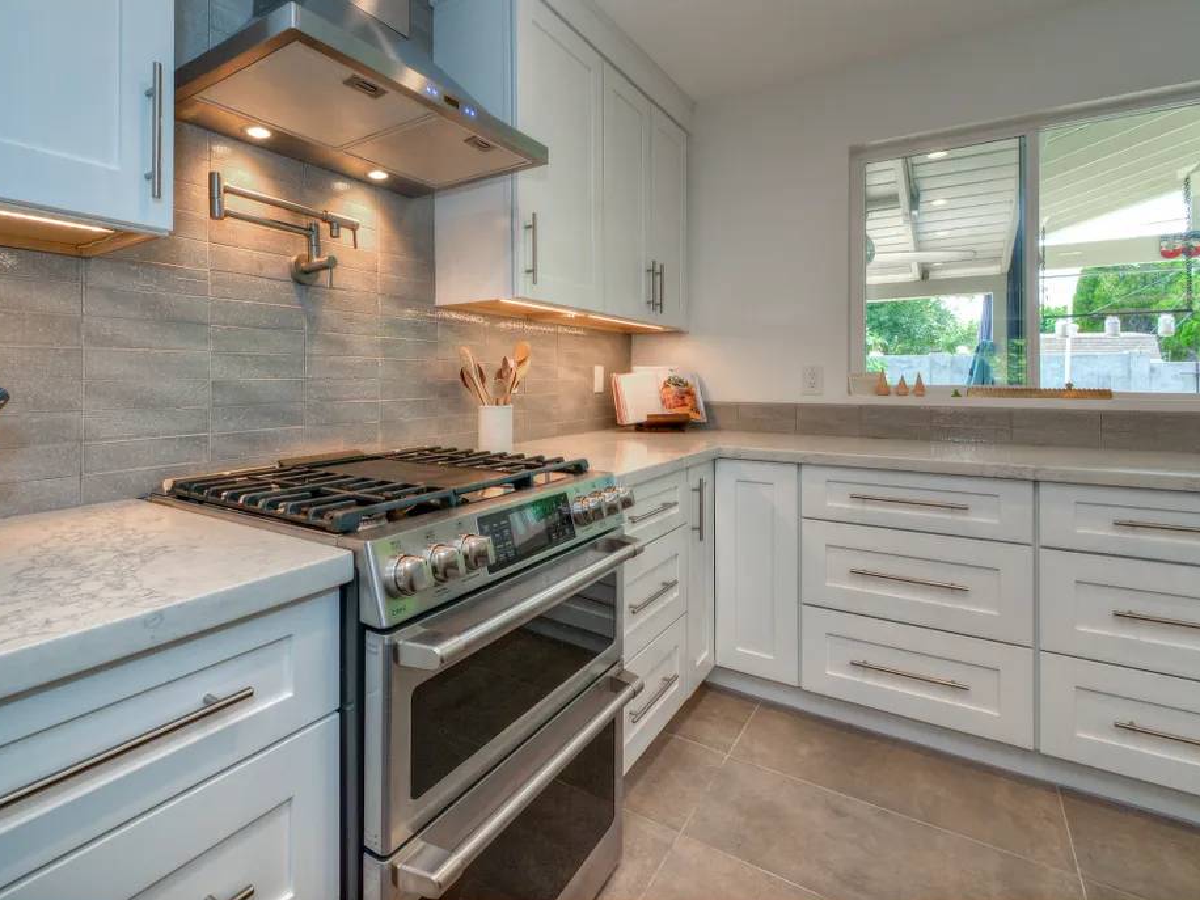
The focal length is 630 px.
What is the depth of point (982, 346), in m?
2.412
